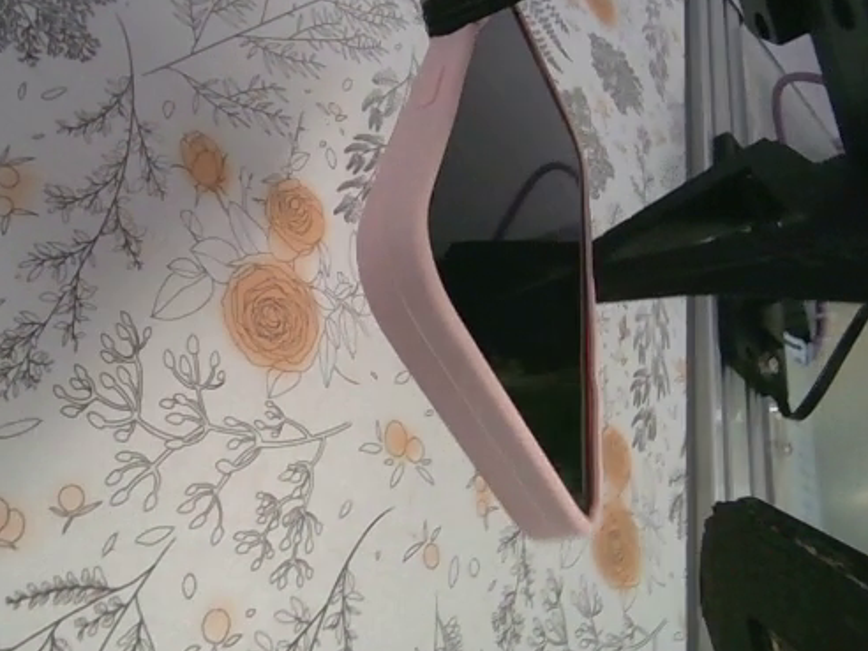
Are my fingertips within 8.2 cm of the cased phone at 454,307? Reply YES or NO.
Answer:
YES
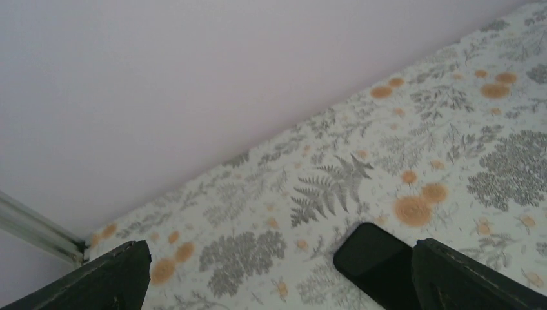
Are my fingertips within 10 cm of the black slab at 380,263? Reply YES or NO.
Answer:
NO
